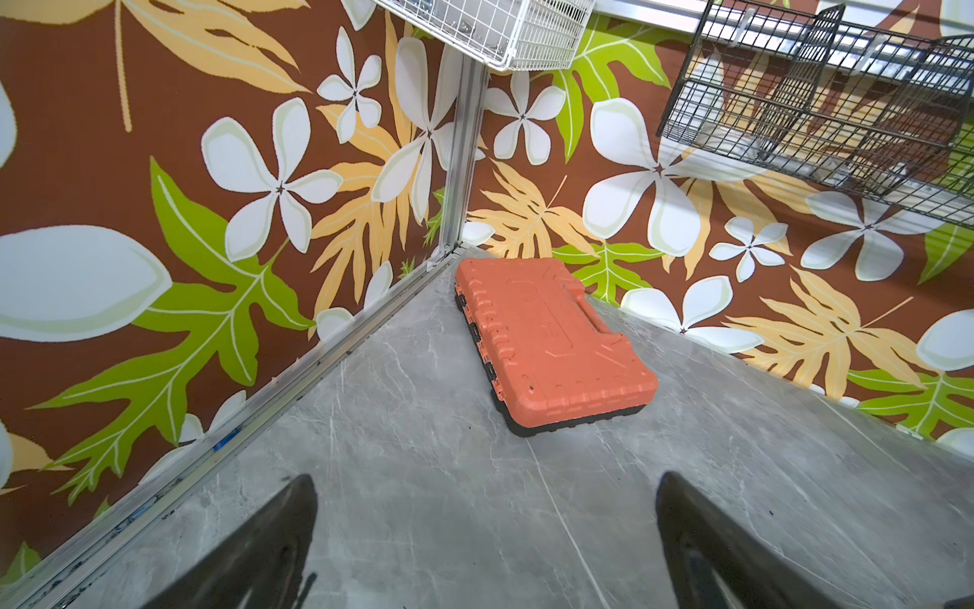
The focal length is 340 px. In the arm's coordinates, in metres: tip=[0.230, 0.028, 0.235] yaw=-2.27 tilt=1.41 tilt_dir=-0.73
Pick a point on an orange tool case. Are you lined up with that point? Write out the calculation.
Orange tool case: at (548, 343)
Going straight down, the gripper lands: below the picture
Error right in the picture ≈ 0.121 m
Error up in the picture ≈ 0.264 m
Picture right, in the arm's axes = (cos(yaw), sin(yaw)) = (cos(-2.27), sin(-2.27)) = (-0.644, -0.765)
Picture up, in the arm's axes = (-sin(yaw), cos(yaw)) = (0.765, -0.644)
Move = error right × picture right + error up × picture up = 0.121 × (-0.644, -0.765) + 0.264 × (0.765, -0.644) = (0.124, -0.263) m
Goal = tip + move = (0.230, 0.028) + (0.124, -0.263) = (0.354, -0.235) m
Length of the move = √(0.124² + (-0.263)²) = 0.291 m
Lined up (within 0.02 m)? 0.291 ≥ 0.02, so no
